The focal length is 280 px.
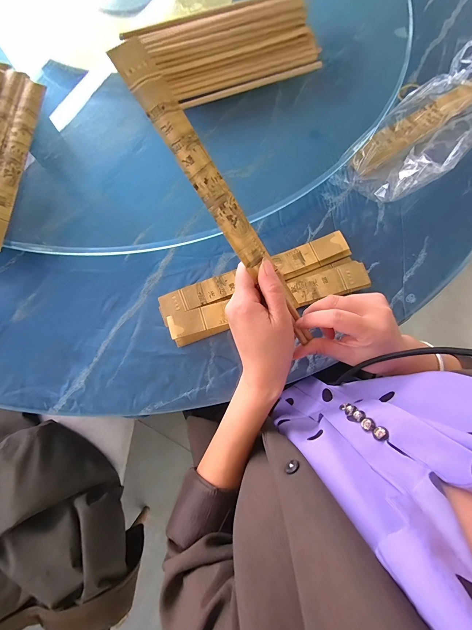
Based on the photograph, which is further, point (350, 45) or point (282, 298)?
point (350, 45)

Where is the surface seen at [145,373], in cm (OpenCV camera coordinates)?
(-11.5, 7.4, 35.3)

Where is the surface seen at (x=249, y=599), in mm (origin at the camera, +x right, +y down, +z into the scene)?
(8, 173, 169)

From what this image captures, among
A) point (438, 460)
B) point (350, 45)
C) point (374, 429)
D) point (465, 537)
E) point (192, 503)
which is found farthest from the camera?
point (350, 45)

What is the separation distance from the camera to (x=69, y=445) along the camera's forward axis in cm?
55.2

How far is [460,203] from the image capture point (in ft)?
1.382

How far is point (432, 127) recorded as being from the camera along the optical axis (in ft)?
1.365

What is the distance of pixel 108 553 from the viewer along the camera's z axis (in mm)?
482

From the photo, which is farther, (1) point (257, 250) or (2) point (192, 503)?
(2) point (192, 503)

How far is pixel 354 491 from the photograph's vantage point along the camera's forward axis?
18.9cm

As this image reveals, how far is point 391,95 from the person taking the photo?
444 mm

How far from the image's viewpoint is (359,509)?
17.6cm

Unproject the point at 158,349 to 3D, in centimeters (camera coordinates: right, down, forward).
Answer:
(-10.1, 4.5, 36.1)

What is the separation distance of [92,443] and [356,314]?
0.620m

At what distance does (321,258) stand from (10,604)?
767 millimetres

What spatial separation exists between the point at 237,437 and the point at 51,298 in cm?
30.1

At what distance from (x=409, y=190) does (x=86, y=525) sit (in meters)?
0.750

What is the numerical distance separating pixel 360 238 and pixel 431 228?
105mm

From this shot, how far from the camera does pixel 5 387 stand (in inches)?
13.55

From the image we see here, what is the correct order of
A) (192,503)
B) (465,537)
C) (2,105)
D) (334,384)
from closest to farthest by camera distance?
(465,537)
(192,503)
(334,384)
(2,105)

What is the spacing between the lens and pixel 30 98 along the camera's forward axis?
0.388 meters

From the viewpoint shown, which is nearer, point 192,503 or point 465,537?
point 465,537

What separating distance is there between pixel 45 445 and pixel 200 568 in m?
0.432
